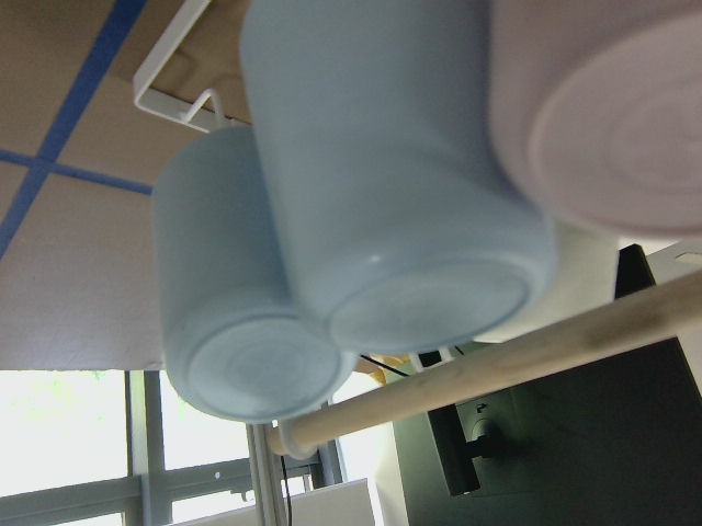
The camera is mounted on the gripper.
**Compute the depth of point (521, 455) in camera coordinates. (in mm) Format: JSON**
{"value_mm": 611}

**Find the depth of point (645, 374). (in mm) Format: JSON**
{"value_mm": 499}

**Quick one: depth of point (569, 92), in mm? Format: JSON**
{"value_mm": 69}

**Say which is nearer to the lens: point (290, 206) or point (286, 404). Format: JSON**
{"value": "point (290, 206)"}

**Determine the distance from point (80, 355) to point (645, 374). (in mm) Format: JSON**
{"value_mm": 601}

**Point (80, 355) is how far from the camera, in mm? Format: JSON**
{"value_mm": 574}

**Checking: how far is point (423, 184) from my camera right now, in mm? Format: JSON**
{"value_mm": 91}

